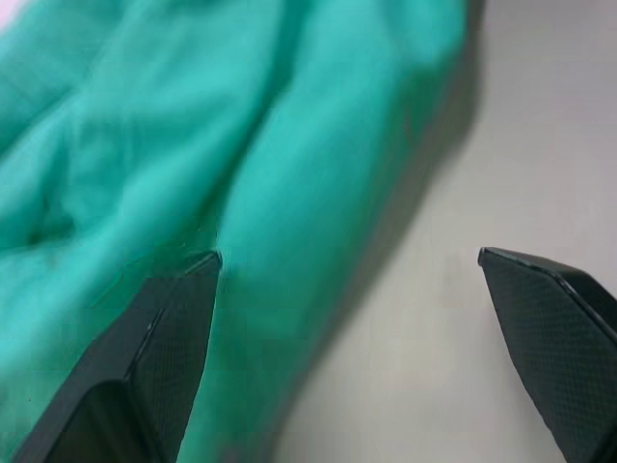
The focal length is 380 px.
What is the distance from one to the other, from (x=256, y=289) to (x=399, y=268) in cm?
5.0

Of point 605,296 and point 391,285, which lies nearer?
point 605,296

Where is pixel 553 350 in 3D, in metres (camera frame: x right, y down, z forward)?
(0.048, 0.023, 0.072)

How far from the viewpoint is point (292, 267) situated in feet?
0.36

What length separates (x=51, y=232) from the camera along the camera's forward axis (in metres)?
0.13

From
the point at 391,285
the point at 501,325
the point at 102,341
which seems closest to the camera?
the point at 102,341

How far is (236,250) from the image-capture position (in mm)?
106

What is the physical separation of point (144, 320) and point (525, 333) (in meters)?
0.08

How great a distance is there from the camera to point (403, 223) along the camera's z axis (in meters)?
0.13

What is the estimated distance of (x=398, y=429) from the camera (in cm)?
10.6

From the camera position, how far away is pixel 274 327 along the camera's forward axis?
10.8 cm

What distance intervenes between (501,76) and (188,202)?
137 millimetres

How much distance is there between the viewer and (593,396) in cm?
6.3

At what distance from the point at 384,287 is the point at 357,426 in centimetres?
4.3

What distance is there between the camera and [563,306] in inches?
2.72

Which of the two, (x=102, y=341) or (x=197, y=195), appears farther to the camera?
(x=197, y=195)

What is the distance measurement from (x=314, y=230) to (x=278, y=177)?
0.02 m

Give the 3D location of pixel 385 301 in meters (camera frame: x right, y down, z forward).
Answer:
(0.025, 0.023, 0.124)

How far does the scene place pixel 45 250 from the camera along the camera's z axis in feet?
0.44

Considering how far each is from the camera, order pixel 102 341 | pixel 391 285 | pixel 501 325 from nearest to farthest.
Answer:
1. pixel 102 341
2. pixel 501 325
3. pixel 391 285

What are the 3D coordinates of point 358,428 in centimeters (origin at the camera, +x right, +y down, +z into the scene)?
(1.5, 5.8, 11.0)

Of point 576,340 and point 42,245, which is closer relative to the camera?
point 576,340

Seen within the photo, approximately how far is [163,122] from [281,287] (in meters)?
0.07
